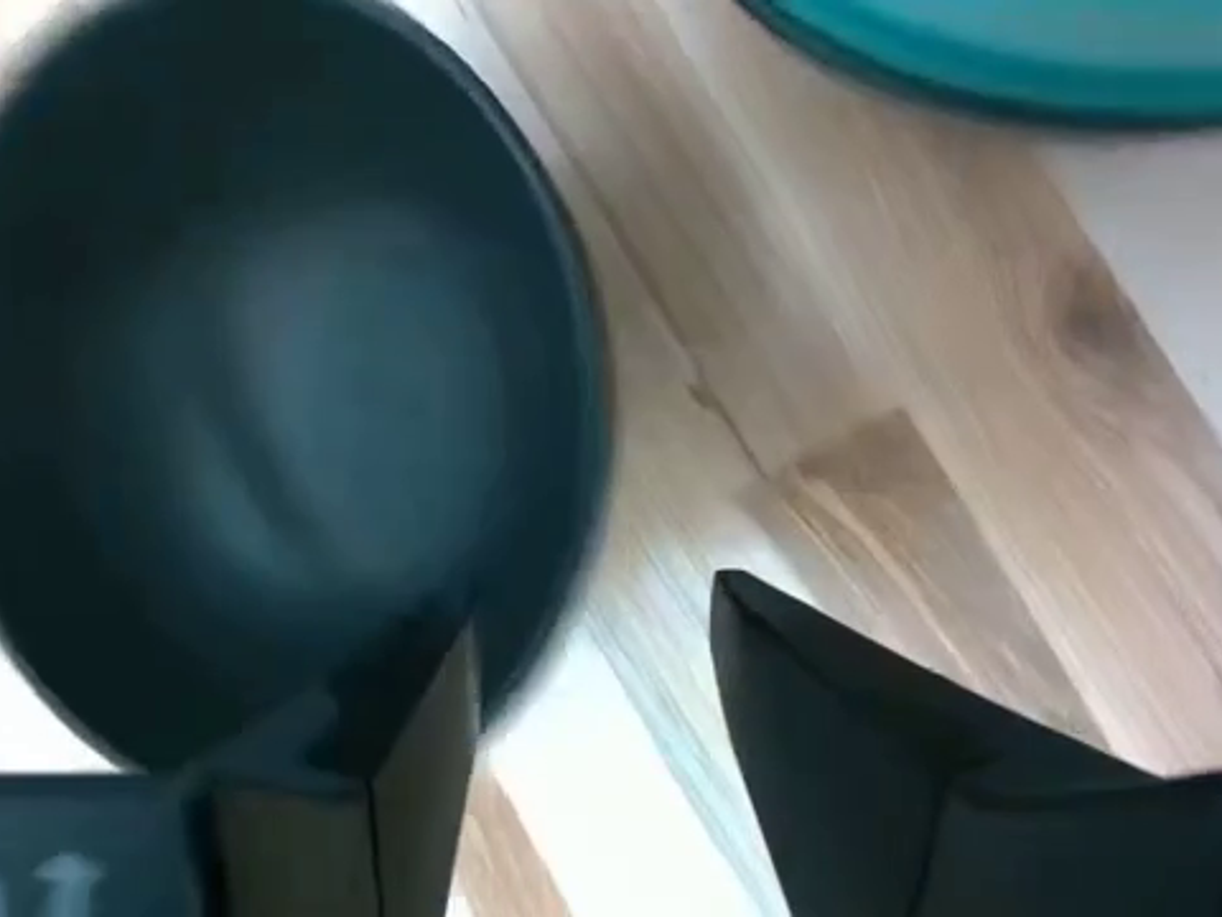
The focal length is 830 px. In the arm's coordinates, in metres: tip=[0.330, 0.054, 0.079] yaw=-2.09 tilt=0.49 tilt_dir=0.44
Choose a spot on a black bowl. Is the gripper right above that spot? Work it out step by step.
Black bowl: at (266, 368)
Going straight down, the gripper lands at: (713, 524)
Offset right in the picture ≈ -0.102 m
Offset up in the picture ≈ 0.037 m
Picture right, in the arm's axes = (cos(yaw), sin(yaw)) = (cos(-2.09), sin(-2.09)) = (-0.496, -0.868)
Picture up, in the arm's axes = (-sin(yaw), cos(yaw)) = (0.868, -0.496)
Move = offset right · picture right + offset up · picture up = -0.102 · (-0.496, -0.868) + 0.037 · (0.868, -0.496) = (0.083, 0.070) m
Goal = tip + move = (0.330, 0.054) + (0.083, 0.070) = (0.413, 0.124) m
Distance to move = √(0.083² + 0.070²) = 0.109 m
Lined up (within 0.02 m)? 0.109 ≥ 0.02, so no
